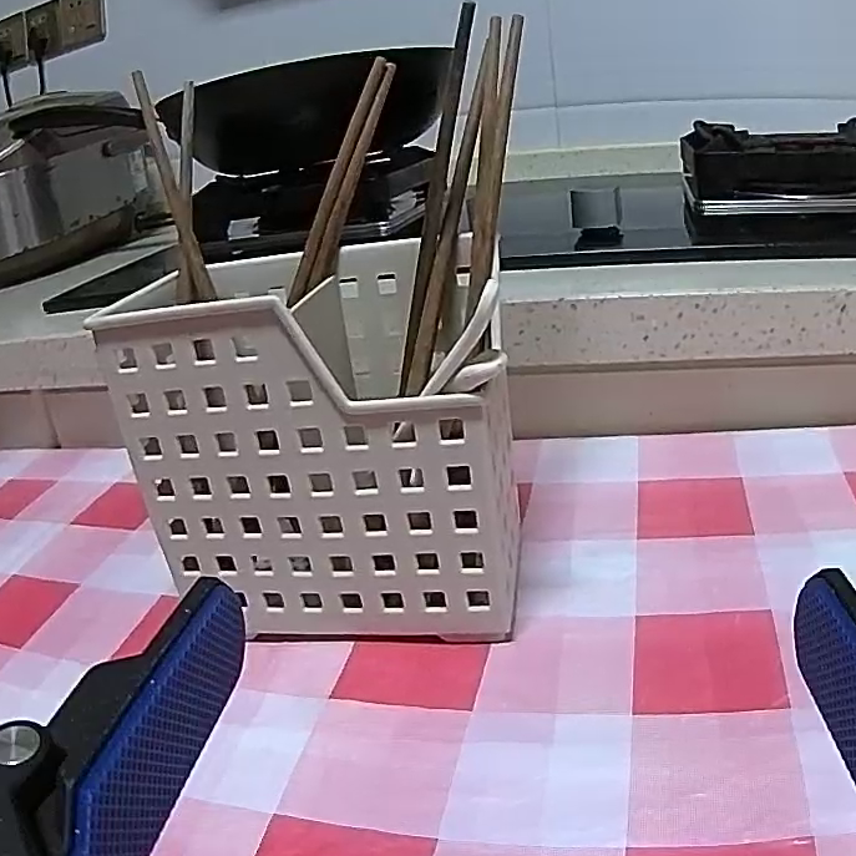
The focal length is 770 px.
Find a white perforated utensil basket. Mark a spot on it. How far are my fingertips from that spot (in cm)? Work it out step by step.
Where the fingertips would meet: pixel (528, 596), depth ~ 12.9 cm
White perforated utensil basket: pixel (348, 507), depth ~ 27.3 cm
Ahead = object depth - fingertip depth = 27.3 - 12.9 = 14.4 cm
Right of the fingertips ~ -6.4 cm
Down from the fingertips ~ 0.8 cm
Straight-line distance = sqrt(ahead**2 + right**2 + down**2) = sqrt(14.4**2 + (-6.4)**2 + 0.8**2) = 15.8 cm
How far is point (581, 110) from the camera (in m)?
0.943
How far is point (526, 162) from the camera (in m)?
0.958
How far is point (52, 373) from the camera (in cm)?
47.9
